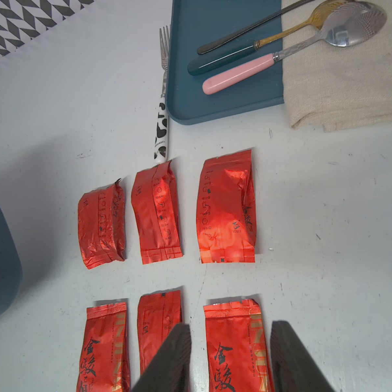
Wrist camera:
Centering the tool tip on the beige cloth @ 379,78 calls for a sideways translation of 13.2 centimetres to the right.
To grasp the flatter blue tray @ 192,102, the jaws have to slide left.
To line the gripper up with the flatter blue tray @ 192,102 in its own frame, it must move 7.1 centimetres up.
Along the gripper's pointing direction, the spotted handle @ 163,112 lies ahead of the fingertips by 23.5 centimetres.
In this image, the spotted handle @ 163,112 sits on the gripper's left.
Along where the gripper points, the separation between its tips and the beige cloth @ 379,78 is 14.4 centimetres.
The flatter blue tray @ 192,102 is at a depth of 26.6 centimetres.
